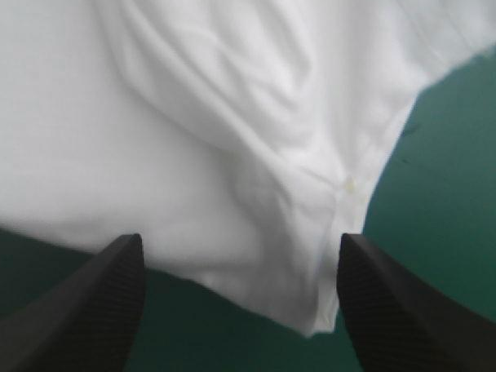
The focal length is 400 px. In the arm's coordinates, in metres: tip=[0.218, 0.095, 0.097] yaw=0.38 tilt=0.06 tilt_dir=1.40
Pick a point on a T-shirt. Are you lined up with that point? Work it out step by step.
T-shirt: at (217, 119)
Going straight down, the gripper lands at: (237, 244)
Offset right in the picture ~ -0.007 m
Offset up in the picture ~ 0.041 m
Picture right, in the arm's axes = (cos(yaw), sin(yaw)) = (cos(0.38), sin(0.38)) = (0.929, 0.371)
Picture up, in the arm's axes = (-sin(yaw), cos(yaw)) = (-0.371, 0.929)
Move = offset right * picture right + offset up * picture up = -0.007 * (0.929, 0.371) + 0.041 * (-0.371, 0.929) = (-0.022, 0.035) m
Goal = tip + move = (0.218, 0.095) + (-0.022, 0.035) = (0.196, 0.130) m
Length of the move = sqrt((-0.022)**2 + 0.035**2) = 0.041 m
Lined up (within 0.02 m)? 0.041 >= 0.02, so no
